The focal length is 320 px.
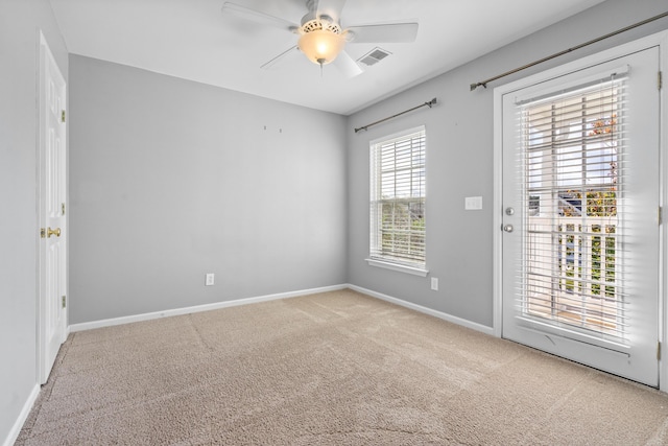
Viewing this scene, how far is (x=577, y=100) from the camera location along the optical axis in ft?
7.58

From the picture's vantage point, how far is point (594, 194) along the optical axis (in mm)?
2211

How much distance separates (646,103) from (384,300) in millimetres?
2956

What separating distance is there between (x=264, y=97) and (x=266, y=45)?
49.3 inches

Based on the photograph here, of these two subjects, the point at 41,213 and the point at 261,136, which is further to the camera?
the point at 261,136

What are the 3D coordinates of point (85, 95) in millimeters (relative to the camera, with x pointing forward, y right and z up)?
(2949, -2295, 1174)

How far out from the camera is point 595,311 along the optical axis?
222 cm

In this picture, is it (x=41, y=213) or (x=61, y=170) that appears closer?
(x=41, y=213)

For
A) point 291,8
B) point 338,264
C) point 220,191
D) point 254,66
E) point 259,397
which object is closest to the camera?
point 259,397

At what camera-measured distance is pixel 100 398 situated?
1876 millimetres

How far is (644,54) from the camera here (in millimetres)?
2014

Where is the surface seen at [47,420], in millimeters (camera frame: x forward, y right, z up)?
(1668, -1494, -1028)

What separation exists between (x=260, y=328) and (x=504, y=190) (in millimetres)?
2535

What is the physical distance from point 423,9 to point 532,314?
2481 mm

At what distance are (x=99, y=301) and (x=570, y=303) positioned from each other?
4022mm

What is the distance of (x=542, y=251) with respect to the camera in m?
2.52

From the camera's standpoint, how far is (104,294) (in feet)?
10.0

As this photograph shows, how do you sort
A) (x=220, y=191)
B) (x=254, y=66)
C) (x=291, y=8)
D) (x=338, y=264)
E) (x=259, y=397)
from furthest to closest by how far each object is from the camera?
1. (x=338, y=264)
2. (x=220, y=191)
3. (x=254, y=66)
4. (x=291, y=8)
5. (x=259, y=397)

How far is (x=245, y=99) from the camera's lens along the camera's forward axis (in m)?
3.83

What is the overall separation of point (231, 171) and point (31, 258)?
2180mm

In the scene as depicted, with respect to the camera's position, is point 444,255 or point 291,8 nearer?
point 291,8

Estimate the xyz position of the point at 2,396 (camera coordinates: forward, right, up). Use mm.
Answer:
(1400, -1451, -758)

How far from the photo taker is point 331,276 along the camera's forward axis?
4598 millimetres
